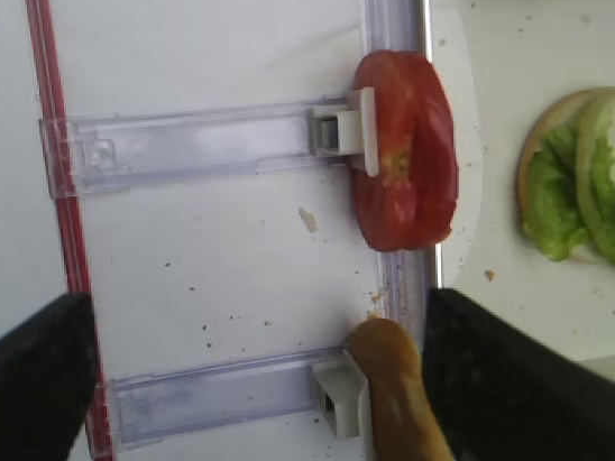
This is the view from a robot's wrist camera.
| the tomato slice at (406,203) side relative to gripper (left/right) | right |
| approach-axis distance from the gripper tips to the tomato slice at (406,203) (millimeters) | 123 |
